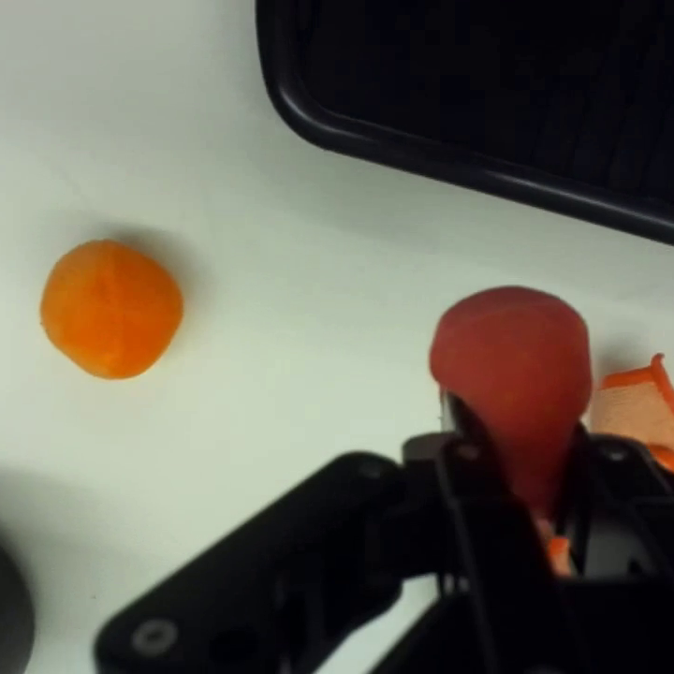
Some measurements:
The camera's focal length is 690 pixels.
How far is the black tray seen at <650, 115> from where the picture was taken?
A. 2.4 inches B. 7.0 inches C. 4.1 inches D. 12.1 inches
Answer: D
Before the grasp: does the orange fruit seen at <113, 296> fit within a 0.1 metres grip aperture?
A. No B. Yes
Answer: B
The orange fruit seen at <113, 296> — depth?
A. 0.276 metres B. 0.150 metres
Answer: A
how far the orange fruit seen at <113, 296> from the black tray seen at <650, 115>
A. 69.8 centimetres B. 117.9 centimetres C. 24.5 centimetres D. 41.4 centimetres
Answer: C
